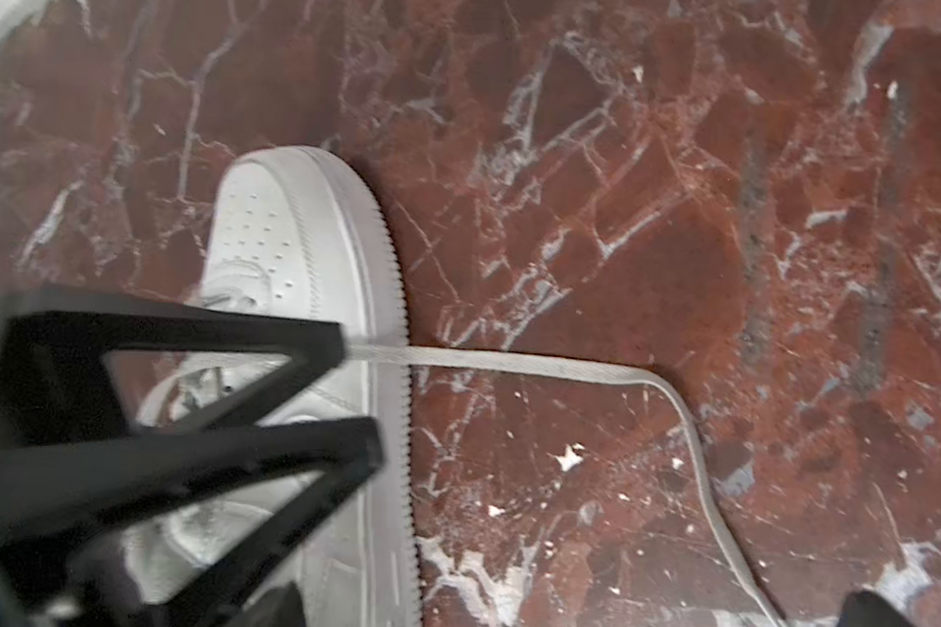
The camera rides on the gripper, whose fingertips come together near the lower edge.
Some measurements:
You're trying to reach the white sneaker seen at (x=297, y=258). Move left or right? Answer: left
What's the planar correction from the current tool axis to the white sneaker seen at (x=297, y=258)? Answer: left: 127 mm; down: 64 mm
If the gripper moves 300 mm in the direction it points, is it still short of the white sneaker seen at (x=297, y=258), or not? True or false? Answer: false
